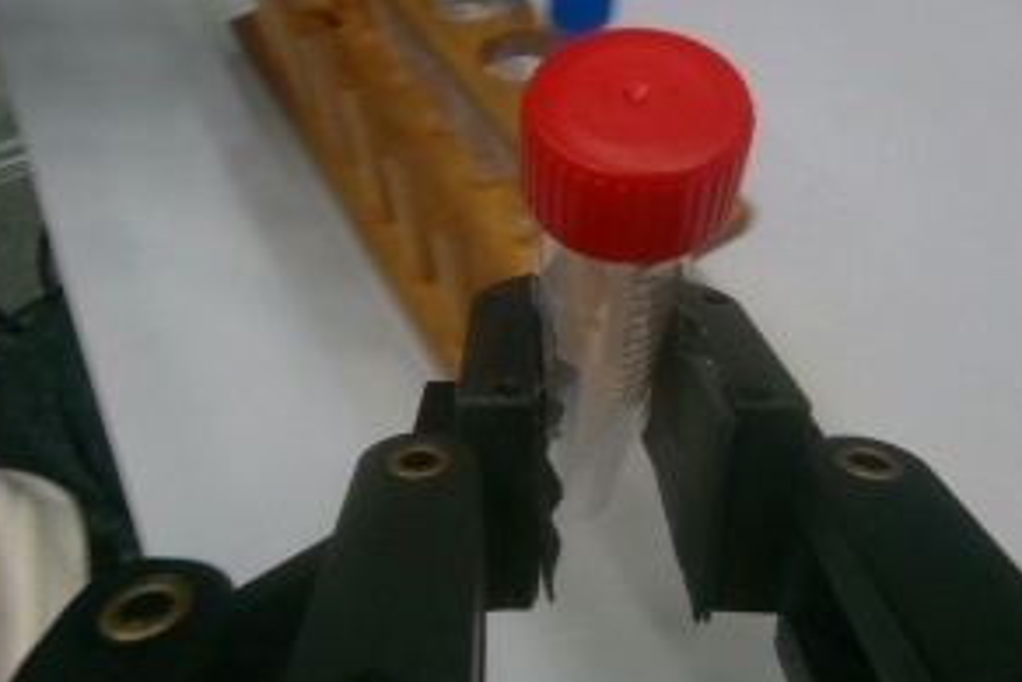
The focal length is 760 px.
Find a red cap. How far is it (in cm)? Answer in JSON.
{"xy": [635, 110], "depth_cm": 5.6}
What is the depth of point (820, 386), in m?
0.24
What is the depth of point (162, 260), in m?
0.27
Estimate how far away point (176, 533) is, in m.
0.22
